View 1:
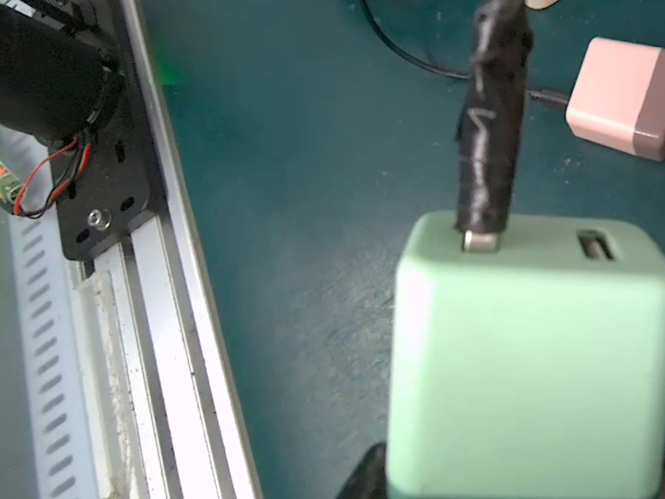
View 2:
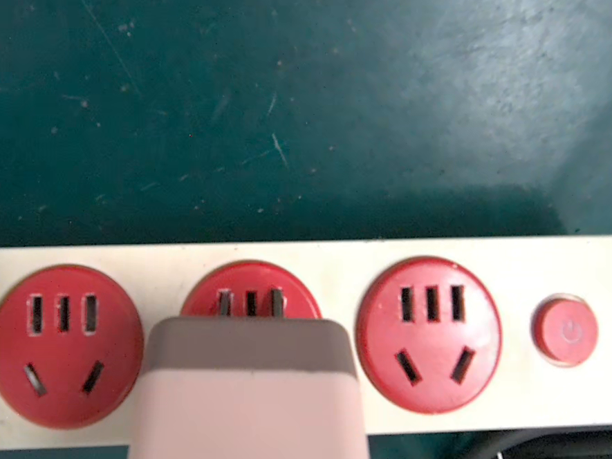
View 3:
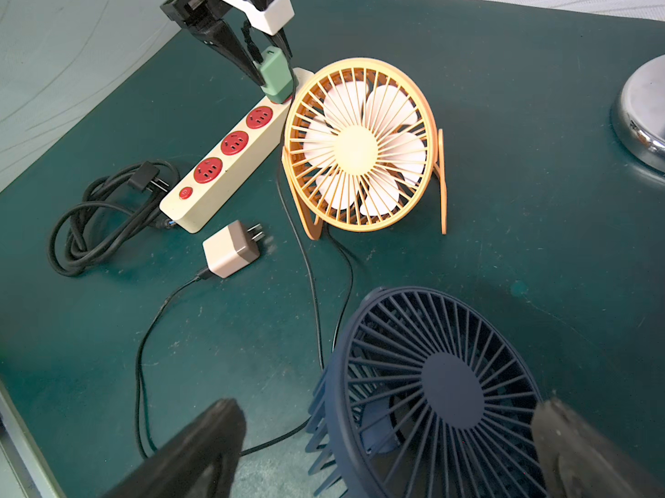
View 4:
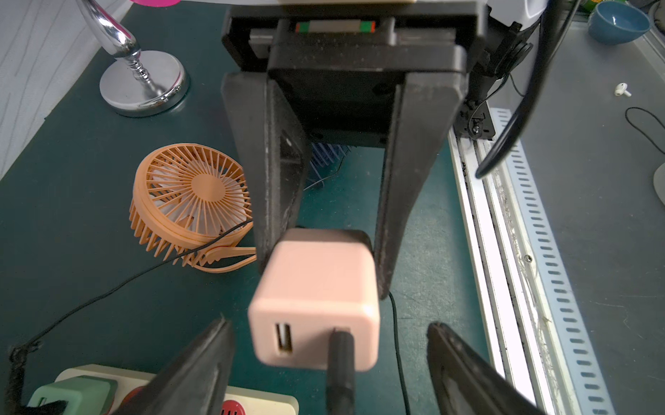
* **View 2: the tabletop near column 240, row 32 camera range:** 117 mm.
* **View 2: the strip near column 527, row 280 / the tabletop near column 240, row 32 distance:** 101 mm.
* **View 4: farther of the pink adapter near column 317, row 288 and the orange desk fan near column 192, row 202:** The orange desk fan.
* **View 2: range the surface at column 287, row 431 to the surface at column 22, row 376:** 80 mm.
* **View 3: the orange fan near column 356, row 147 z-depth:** 268 mm.
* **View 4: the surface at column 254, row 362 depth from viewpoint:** 282 mm.
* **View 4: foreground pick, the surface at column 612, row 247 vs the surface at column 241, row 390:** The surface at column 241, row 390.
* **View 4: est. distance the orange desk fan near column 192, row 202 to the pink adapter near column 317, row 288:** 227 mm.
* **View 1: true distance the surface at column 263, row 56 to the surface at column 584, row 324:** 318 mm.
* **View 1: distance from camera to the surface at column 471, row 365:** 72 mm.
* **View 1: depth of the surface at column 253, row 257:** 321 mm.
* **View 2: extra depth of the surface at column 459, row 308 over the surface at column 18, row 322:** 21 mm.
